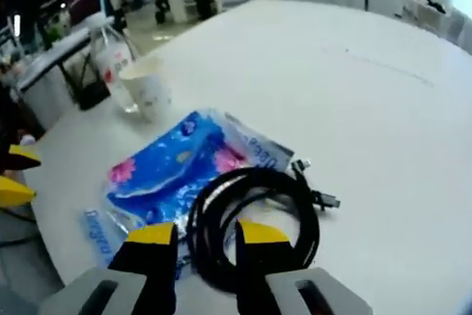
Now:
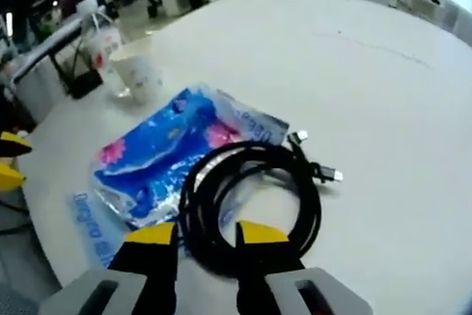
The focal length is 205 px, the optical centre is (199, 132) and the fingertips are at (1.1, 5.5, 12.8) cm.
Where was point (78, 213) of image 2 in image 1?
[89, 229]
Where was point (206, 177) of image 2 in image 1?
[213, 200]
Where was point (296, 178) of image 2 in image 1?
[298, 203]
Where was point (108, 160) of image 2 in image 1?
[118, 180]
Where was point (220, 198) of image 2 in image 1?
[226, 222]
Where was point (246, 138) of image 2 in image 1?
[252, 164]
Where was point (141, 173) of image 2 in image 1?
[151, 196]
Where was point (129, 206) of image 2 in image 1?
[139, 226]
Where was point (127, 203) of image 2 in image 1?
[138, 223]
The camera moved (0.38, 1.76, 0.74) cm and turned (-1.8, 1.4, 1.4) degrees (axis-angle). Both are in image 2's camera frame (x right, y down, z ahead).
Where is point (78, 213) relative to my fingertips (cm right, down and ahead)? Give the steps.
Same point in image 1: (89, 229)
Lens distortion: too large to triangulate
Depth by eye: about 15.8 cm
Right of the camera: about -11.4 cm
Down from the camera: about 7.7 cm
From the fingertips = (right, down, depth) - fingertips = (-11.4, 7.7, 15.8) - (1.1, 5.5, 12.8) = (-12.5, 2.2, 3.0) cm
Would closing now pinch that exact spot? no
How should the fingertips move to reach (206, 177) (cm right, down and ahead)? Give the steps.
Same point in image 1: (213, 200)
Lens distortion: too large to triangulate
Depth by eye: about 15.5 cm
Right of the camera = (x - centre x) * depth / focal length = (206 - 199) * 15.5 / 205 = 0.5 cm
Down from the camera = (y - centre y) * depth / focal length = (177 - 132) * 15.5 / 205 = 3.4 cm
From the fingertips = (right, down, depth) - fingertips = (0.5, 3.4, 15.5) - (1.1, 5.5, 12.8) = (-0.6, -2.1, 2.7) cm
Would closing now pinch that exact spot? no
